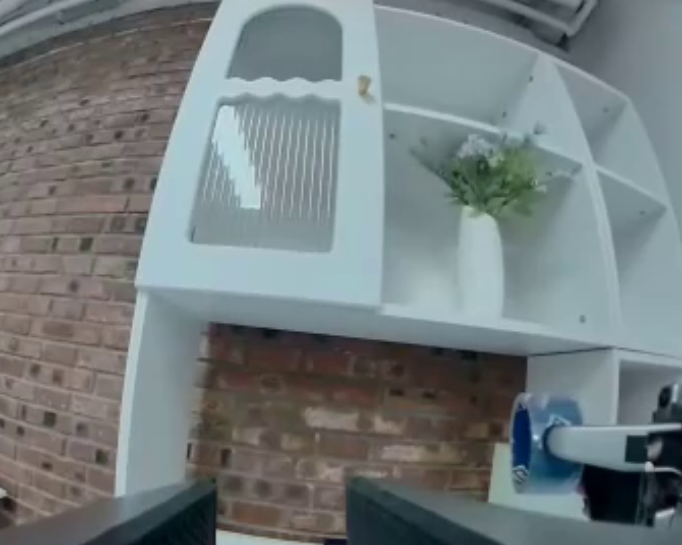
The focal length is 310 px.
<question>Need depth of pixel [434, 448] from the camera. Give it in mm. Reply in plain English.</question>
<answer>Pixel [434, 448] has a depth from the camera of 626 millimeters.</answer>
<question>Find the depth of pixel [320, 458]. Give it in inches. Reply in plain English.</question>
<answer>The distance between the lens and pixel [320, 458] is 23.1 inches.</answer>
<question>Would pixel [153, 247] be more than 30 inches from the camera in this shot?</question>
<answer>no</answer>
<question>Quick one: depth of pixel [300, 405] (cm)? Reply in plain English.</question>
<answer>In camera coordinates, pixel [300, 405] has a depth of 61.4 centimeters.</answer>
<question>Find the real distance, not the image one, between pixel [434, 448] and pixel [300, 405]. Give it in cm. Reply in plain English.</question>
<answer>Pixel [300, 405] lies at a distance from pixel [434, 448] of about 32.4 centimeters.</answer>
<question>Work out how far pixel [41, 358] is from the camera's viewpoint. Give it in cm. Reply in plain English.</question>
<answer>In camera coordinates, pixel [41, 358] has a depth of 54.2 centimeters.</answer>
